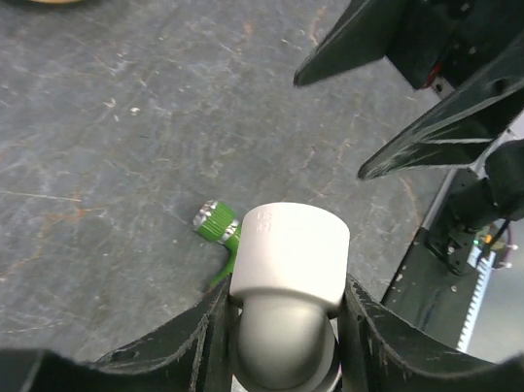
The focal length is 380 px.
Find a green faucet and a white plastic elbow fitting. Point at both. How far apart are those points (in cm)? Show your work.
Green faucet: pixel (215, 222), depth ≈ 36.2 cm
White plastic elbow fitting: pixel (289, 280), depth ≈ 10.9 cm
Offset across the image ≈ 7.7 cm
Depth offset = 36.2 − 10.9 = 25.3 cm
Distance = √(offset across the image² + depth offset²) = √(7.7² + 25.3²) = 26.4 cm
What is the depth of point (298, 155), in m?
0.49
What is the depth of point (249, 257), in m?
0.12
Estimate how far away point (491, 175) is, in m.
0.49
